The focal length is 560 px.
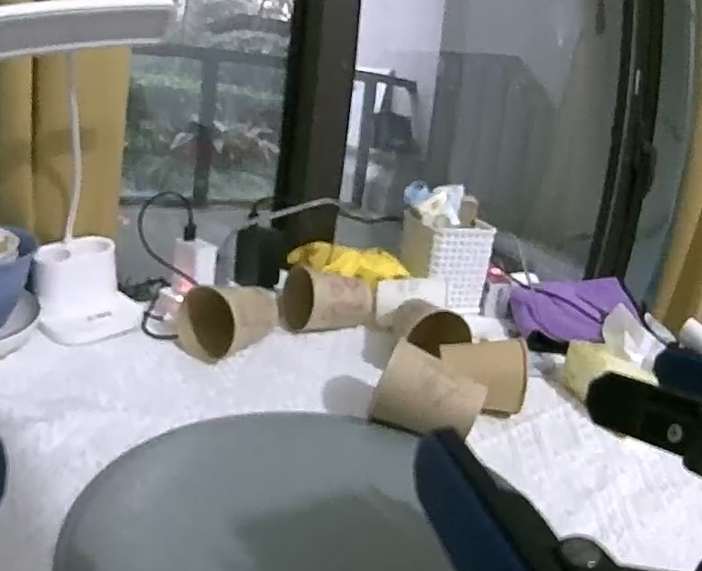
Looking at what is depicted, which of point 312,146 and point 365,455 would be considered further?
point 312,146

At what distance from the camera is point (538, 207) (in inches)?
48.80

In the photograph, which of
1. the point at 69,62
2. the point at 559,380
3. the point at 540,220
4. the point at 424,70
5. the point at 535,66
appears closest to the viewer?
the point at 69,62

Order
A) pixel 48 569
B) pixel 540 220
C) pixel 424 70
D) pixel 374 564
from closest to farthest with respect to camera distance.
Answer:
1. pixel 48 569
2. pixel 374 564
3. pixel 424 70
4. pixel 540 220

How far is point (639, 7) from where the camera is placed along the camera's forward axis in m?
1.10

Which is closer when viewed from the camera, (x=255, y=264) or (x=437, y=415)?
(x=437, y=415)

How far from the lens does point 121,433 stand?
366 mm

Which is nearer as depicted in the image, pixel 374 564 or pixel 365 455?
pixel 374 564

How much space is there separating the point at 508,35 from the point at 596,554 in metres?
1.17

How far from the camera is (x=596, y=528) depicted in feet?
1.16

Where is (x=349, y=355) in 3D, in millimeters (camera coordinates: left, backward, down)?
(0, -574, 72)

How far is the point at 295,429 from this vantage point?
419mm

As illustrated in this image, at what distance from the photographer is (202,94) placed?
0.78 m

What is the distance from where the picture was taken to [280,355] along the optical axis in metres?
0.55

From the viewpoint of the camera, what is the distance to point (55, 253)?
1.640 feet

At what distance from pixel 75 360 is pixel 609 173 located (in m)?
1.25

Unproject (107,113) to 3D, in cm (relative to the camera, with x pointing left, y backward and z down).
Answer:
(23.1, -49.1, -17.2)

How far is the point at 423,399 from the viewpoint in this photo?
0.42 m

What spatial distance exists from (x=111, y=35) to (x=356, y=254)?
405 millimetres

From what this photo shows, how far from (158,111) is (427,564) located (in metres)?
0.70

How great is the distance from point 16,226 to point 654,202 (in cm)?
135.0

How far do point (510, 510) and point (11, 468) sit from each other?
12.81 inches

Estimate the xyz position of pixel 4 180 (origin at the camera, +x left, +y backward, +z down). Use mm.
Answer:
(336, -467, -108)
